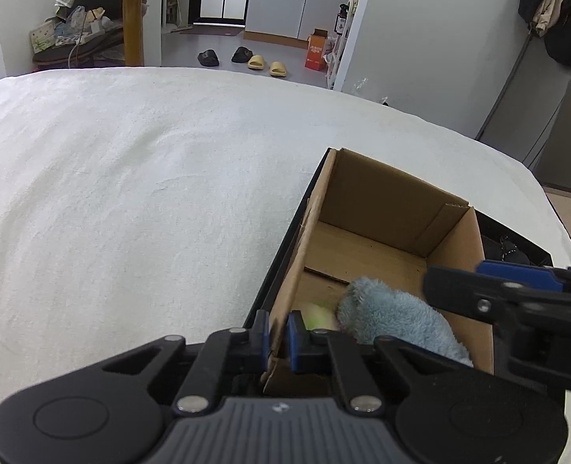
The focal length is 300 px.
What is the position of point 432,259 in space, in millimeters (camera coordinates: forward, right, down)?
(291, 160, 28)

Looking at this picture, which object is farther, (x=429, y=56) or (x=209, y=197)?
(x=429, y=56)

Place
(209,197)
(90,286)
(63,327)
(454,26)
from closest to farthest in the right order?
(63,327) < (90,286) < (209,197) < (454,26)

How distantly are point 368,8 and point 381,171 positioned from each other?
1340 mm

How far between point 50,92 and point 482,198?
0.95 metres

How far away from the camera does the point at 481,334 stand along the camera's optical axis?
16.9 cm

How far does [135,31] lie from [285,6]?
167.4 centimetres

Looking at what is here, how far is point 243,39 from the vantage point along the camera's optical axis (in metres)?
2.11

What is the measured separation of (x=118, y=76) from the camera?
52.9cm

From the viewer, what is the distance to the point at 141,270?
0.838 ft

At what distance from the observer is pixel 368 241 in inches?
12.24

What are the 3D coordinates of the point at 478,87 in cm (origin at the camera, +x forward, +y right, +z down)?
(121.8, 104.7, -80.0)

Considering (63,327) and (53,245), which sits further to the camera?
(53,245)

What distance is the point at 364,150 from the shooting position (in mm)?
462

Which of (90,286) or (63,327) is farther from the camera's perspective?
(90,286)

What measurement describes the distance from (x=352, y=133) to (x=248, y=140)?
189 millimetres

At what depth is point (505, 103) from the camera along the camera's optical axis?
1.17m

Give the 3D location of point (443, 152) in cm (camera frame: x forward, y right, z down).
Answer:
(52.5, 31.9, -16.4)

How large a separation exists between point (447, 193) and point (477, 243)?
0.179 feet

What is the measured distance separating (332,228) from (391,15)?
4.481 feet

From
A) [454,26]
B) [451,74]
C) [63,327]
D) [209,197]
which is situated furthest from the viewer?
[451,74]

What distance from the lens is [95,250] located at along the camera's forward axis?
25.9 centimetres

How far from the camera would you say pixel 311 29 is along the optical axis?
6.694 ft
